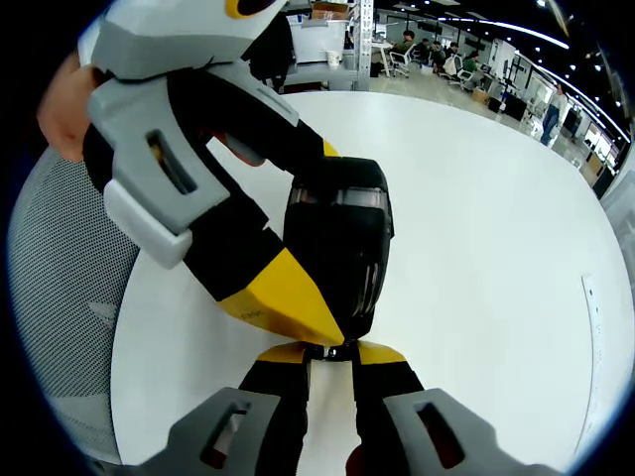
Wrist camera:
Which is nearer in depth, pixel 162,276 or pixel 389,107? Answer in a sentence. -> That would be pixel 162,276.
Say the depth of pixel 266,77. Tell me briefly. -> Roughly 696 mm.
Find the real distance, not the image one, between pixel 417,344 and pixel 406,71. Tell me briefly. -> Best guess: 5030 mm.
